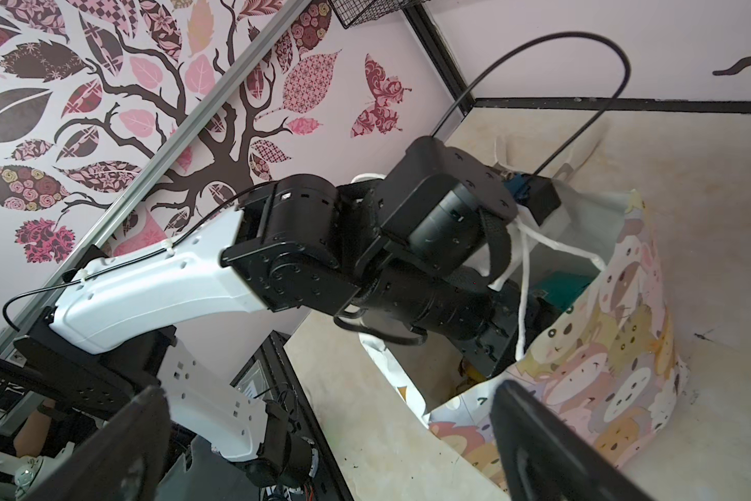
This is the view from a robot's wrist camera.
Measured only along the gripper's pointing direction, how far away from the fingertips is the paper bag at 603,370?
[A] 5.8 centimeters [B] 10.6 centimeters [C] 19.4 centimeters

B

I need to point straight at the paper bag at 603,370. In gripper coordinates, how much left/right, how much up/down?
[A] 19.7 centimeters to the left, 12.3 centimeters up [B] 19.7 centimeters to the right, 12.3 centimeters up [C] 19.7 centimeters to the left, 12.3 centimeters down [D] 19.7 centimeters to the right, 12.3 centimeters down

D

